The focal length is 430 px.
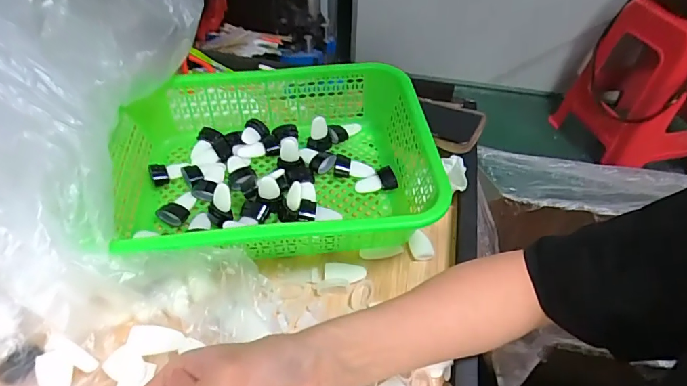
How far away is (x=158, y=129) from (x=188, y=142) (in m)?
0.044

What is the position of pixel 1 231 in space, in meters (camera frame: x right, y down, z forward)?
(-0.267, 0.030, 0.337)

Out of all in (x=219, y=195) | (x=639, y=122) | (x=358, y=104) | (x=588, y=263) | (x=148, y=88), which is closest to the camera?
(x=588, y=263)

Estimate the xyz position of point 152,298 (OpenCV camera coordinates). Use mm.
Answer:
(-171, 95, 387)

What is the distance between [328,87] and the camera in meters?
0.582

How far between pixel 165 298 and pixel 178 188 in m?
0.187

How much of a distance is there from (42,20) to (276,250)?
11.80 inches

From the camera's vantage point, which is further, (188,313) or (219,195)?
(219,195)

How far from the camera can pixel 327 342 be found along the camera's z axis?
0.285m

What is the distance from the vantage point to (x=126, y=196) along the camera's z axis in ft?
1.629

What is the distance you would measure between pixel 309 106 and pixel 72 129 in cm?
32.7

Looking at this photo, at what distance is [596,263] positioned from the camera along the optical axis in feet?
1.100

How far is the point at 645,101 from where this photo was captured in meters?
1.339

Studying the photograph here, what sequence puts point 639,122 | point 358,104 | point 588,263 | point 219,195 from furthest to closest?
point 639,122 > point 358,104 > point 219,195 > point 588,263

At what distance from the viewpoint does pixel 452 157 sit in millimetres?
536

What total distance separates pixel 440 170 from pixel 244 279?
0.219 meters

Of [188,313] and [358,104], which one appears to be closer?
[188,313]

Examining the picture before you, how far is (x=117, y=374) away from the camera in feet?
1.159

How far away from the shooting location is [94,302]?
1.209ft

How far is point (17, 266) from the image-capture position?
33.7cm

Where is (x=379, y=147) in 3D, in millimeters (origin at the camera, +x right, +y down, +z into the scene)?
(49, -60, 577)

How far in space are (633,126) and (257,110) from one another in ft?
4.400

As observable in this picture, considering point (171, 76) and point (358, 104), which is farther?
point (358, 104)
